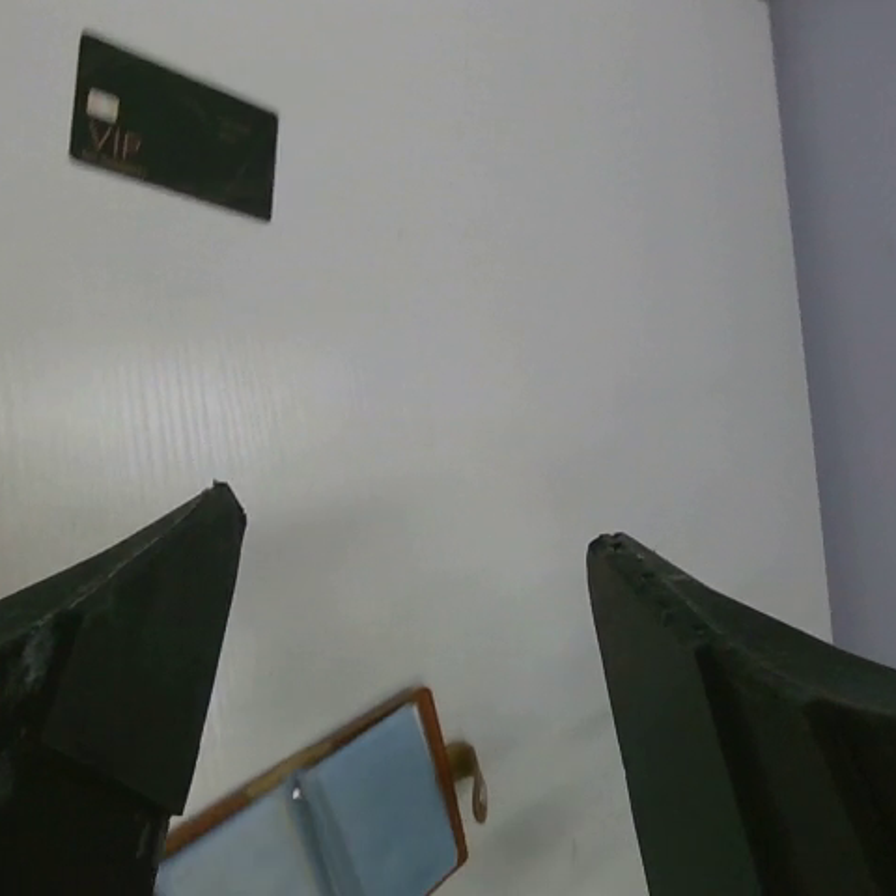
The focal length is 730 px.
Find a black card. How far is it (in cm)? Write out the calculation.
Position in the image: (150, 126)
Endpoints: (75, 95), (274, 158)
Size in the image = sqrt((274 - 75)^2 + (158 - 95)^2) = 209 px
Actual size: about 8.3 cm
Depth = focal length * actual size / size in the image = 730 * 8.3 / 209 = 29.0 cm
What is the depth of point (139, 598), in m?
0.11
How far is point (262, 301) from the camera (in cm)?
32.6
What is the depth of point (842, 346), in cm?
69.1
